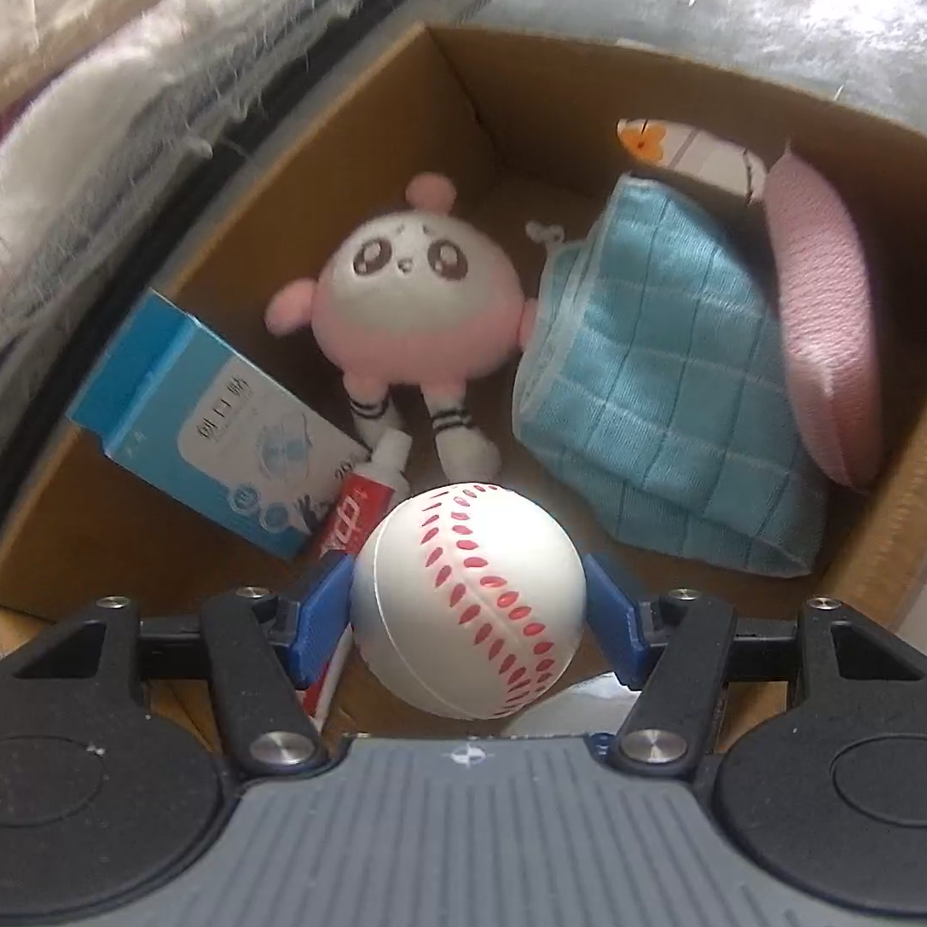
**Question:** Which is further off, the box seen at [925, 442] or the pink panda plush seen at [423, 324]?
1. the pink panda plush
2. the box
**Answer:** 1

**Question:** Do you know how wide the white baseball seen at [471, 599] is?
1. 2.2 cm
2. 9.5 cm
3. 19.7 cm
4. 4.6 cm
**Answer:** 4

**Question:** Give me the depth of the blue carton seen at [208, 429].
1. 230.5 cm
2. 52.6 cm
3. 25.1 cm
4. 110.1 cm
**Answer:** 3

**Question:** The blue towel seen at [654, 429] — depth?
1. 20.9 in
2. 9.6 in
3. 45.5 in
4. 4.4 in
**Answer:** 2

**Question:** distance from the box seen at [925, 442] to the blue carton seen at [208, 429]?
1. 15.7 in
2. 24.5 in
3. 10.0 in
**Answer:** 3

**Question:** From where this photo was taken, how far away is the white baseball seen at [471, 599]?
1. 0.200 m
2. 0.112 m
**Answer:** 2

